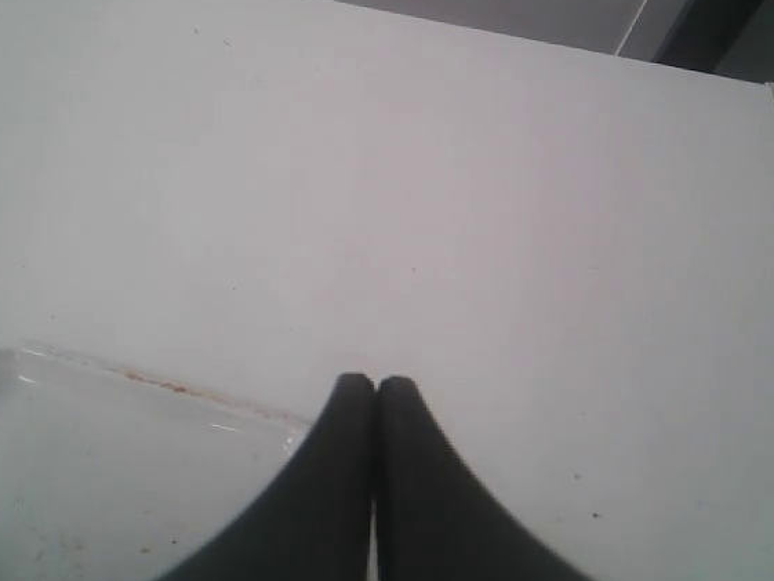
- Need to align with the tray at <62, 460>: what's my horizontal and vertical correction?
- That's 0.144 metres left and 0.132 metres down.
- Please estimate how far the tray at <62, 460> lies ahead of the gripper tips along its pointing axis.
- Close to 0.165 metres.
